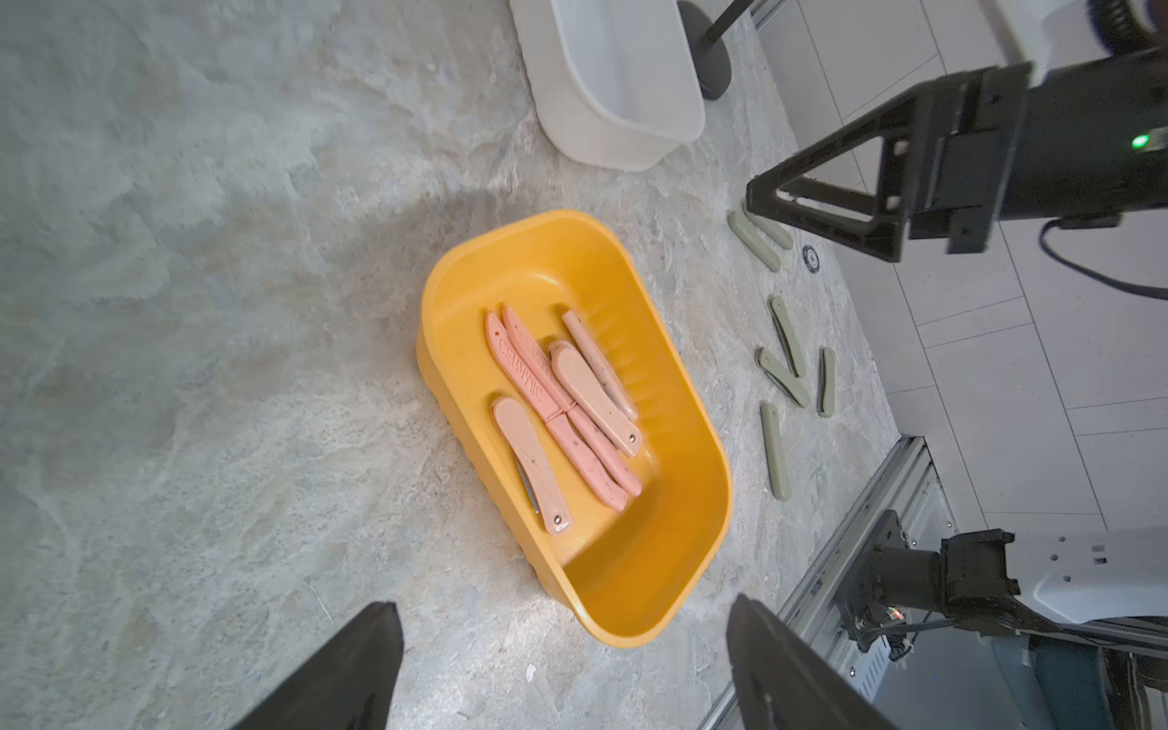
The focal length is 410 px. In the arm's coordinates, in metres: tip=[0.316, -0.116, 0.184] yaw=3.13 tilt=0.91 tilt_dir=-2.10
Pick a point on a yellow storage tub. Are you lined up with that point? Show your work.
Yellow storage tub: at (494, 278)
Where the gripper would land, going straight down: (408, 547)
Error right in the picture ≈ 0.035 m
Error up in the picture ≈ 0.162 m
Picture right, in the arm's axes = (cos(yaw), sin(yaw)) = (cos(3.13), sin(3.13)) = (-1.000, 0.012)
Picture up, in the arm's axes = (-sin(yaw), cos(yaw)) = (-0.012, -1.000)
Move = error right × picture right + error up × picture up = 0.035 × (-1.000, 0.012) + 0.162 × (-0.012, -1.000) = (-0.037, -0.162) m
Target = tip + move = (0.316, -0.116) + (-0.037, -0.162) = (0.279, -0.278) m
Distance to move = √((-0.037)² + (-0.162)²) = 0.166 m
Lined up (within 0.02 m)? 0.166 ≥ 0.02, so no
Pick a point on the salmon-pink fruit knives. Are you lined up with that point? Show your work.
Salmon-pink fruit knives: at (550, 409)
Where the gripper would land, going straight down: (408, 547)
Error right in the picture ≈ 0.086 m
Error up in the picture ≈ 0.083 m
Picture right, in the arm's axes = (cos(yaw), sin(yaw)) = (cos(3.13), sin(3.13)) = (-1.000, 0.012)
Picture up, in the arm's axes = (-sin(yaw), cos(yaw)) = (-0.012, -1.000)
Move = error right × picture right + error up × picture up = 0.086 × (-1.000, 0.012) + 0.083 × (-0.012, -1.000) = (-0.087, -0.082) m
Target = tip + move = (0.316, -0.116) + (-0.087, -0.082) = (0.229, -0.198) m
Distance to move = √((-0.087)² + (-0.082)²) = 0.120 m
Lined up (within 0.02 m)? 0.120 ≥ 0.02, so no
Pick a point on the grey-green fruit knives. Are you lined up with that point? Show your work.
Grey-green fruit knives: at (775, 451)
Where the gripper would land, going straight down: (408, 547)
Error right in the picture ≈ 0.366 m
Error up in the picture ≈ 0.072 m
Picture right, in the arm's axes = (cos(yaw), sin(yaw)) = (cos(3.13), sin(3.13)) = (-1.000, 0.012)
Picture up, in the arm's axes = (-sin(yaw), cos(yaw)) = (-0.012, -1.000)
Move = error right × picture right + error up × picture up = 0.366 × (-1.000, 0.012) + 0.072 × (-0.012, -1.000) = (-0.367, -0.068) m
Target = tip + move = (0.316, -0.116) + (-0.367, -0.068) = (-0.051, -0.184) m
Distance to move = √((-0.367)² + (-0.068)²) = 0.373 m
Lined up (within 0.02 m)? 0.373 ≥ 0.02, so no
